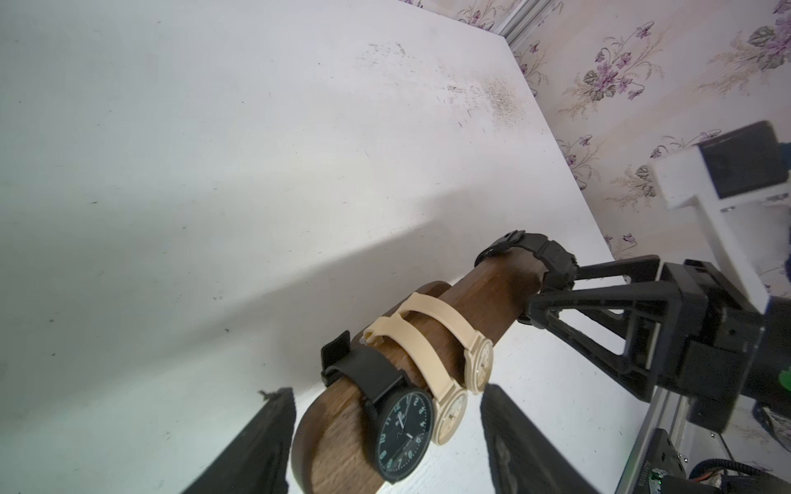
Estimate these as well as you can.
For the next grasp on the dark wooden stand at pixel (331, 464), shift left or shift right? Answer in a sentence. In the photo, the dark wooden stand at pixel (331, 464) is found to the left of the gripper.
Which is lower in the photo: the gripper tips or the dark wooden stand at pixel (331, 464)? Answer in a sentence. In the photo, the dark wooden stand at pixel (331, 464) appears lower than the gripper tips.
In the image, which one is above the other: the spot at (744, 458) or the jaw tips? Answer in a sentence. The jaw tips appear above the spot at (744, 458) in the image.
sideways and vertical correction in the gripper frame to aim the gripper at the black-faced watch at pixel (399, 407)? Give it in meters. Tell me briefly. Move the gripper 0.004 meters right and 0.039 meters down.
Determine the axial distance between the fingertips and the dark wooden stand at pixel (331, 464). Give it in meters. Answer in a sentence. The fingertips would draw even with the dark wooden stand at pixel (331, 464) after a forward move of 0.007 meters.
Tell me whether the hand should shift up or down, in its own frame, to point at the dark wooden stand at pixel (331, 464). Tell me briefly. Move the gripper down.
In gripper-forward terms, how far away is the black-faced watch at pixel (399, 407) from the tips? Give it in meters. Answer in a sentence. Projected onto the approach axis, the distance from the fingertips to the black-faced watch at pixel (399, 407) comes to 0.024 meters.
